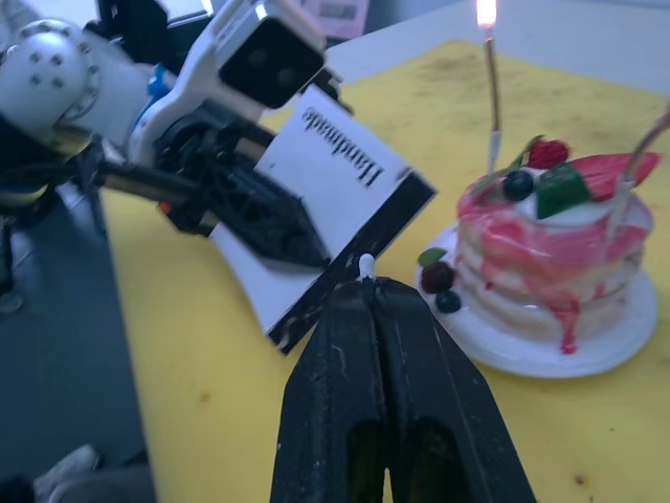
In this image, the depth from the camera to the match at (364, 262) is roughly 115 millimetres.
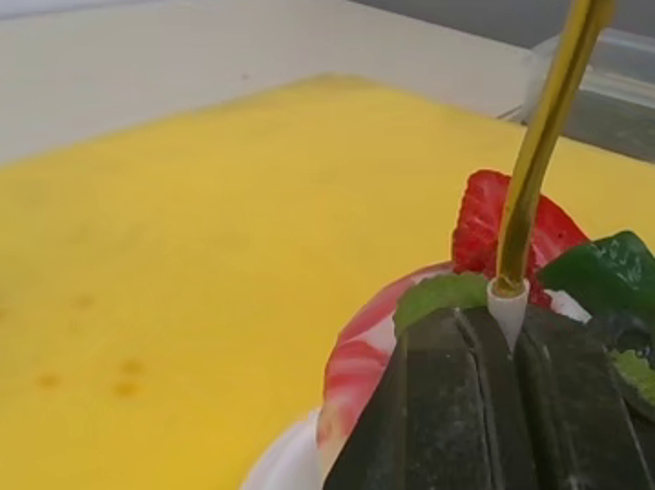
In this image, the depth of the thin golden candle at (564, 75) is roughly 69 millimetres.
